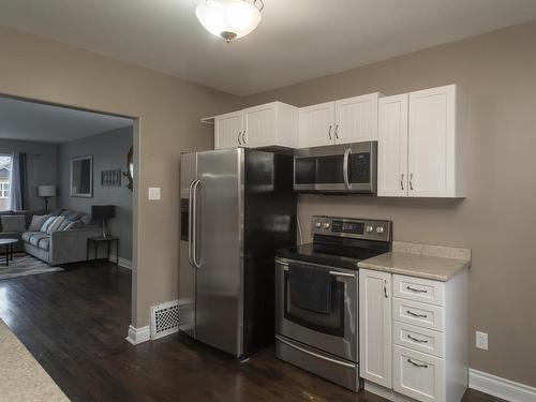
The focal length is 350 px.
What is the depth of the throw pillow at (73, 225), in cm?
620.7
